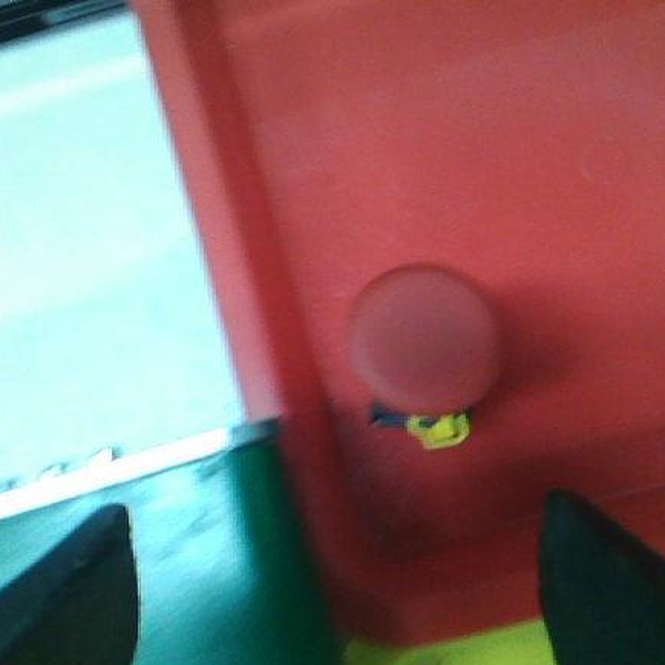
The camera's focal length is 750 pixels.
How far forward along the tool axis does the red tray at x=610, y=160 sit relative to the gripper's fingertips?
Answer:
17 centimetres
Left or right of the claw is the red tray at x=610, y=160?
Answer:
right
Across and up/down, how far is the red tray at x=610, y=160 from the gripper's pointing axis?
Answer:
right by 9 centimetres / up by 4 centimetres
